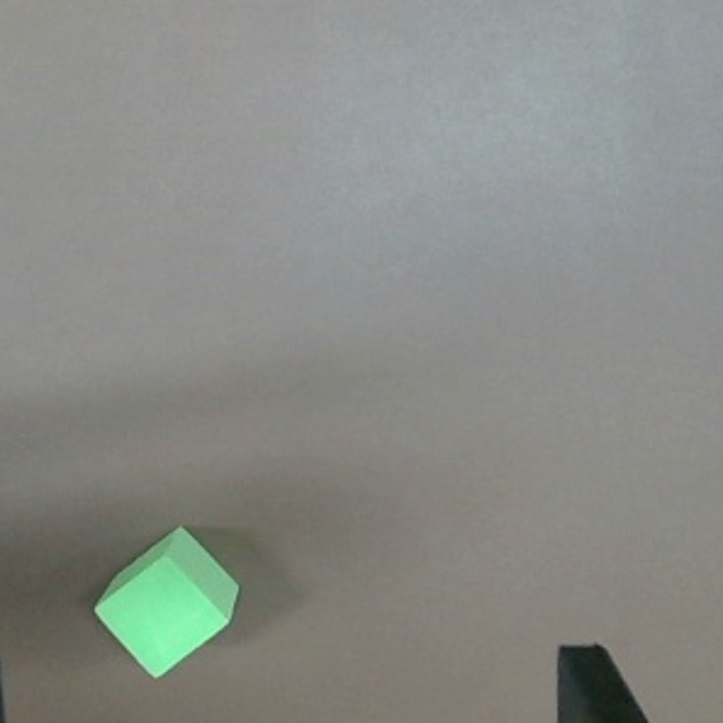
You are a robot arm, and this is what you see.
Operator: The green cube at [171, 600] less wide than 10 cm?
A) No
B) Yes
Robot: B)
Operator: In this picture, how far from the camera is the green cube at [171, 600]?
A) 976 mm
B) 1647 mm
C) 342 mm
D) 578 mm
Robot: D)
